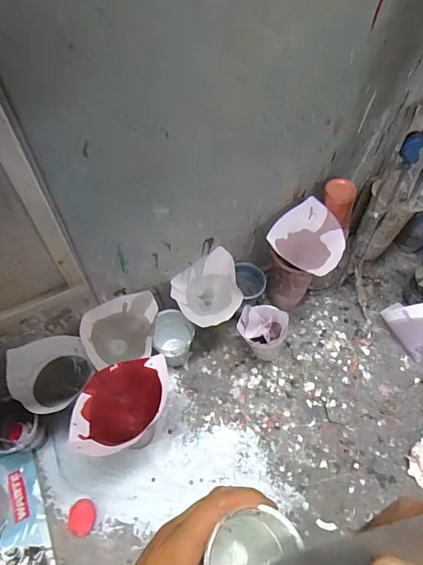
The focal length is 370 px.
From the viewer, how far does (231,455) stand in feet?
1.921

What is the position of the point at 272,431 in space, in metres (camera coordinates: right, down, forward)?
(0.101, 0.246, 0.609)

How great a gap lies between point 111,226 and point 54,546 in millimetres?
452

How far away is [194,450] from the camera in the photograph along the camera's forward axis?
1.928 ft

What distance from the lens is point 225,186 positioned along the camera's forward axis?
495 mm

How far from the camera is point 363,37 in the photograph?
42.4 centimetres

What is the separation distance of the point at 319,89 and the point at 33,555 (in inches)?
28.19

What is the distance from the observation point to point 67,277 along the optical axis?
322 mm

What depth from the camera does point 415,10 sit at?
0.429 m

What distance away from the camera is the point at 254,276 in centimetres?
68.6

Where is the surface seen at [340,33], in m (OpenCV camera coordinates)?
(0.138, -0.267, 0.402)

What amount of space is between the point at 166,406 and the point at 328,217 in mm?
412

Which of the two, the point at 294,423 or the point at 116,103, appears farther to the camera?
the point at 294,423

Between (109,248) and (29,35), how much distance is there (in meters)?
0.250

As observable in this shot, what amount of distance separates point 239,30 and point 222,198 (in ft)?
0.678

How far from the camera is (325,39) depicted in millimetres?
398

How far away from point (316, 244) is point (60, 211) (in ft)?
1.350

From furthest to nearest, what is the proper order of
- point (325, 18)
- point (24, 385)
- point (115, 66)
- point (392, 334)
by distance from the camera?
point (392, 334), point (24, 385), point (325, 18), point (115, 66)

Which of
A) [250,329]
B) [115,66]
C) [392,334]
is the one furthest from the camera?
[392,334]

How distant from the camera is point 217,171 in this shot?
0.466 metres

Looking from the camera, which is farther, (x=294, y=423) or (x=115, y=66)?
(x=294, y=423)

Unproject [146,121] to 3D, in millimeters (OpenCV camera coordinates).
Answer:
(-63, -156, 361)

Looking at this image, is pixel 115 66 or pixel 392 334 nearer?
pixel 115 66
